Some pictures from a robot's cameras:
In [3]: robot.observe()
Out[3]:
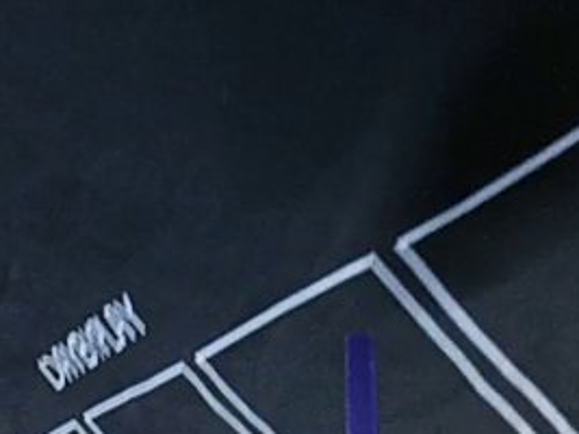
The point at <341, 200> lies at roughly 0.147 m from the camera.
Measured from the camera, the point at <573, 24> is 0.109 m away.
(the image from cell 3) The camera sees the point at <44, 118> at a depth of 0.181 m.
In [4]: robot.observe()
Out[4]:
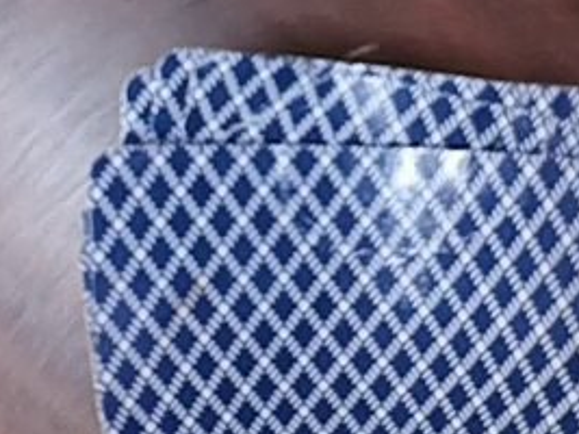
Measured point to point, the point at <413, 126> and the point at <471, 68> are 0.039 m apart.
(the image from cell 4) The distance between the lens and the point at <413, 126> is 0.060 m.
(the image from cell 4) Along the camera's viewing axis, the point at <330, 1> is 0.094 m out.
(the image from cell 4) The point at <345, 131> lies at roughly 0.060 m from the camera.
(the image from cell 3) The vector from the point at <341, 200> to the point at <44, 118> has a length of 0.083 m.
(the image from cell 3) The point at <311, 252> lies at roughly 0.157 m from the camera.
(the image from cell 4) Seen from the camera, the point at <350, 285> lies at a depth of 0.062 m.
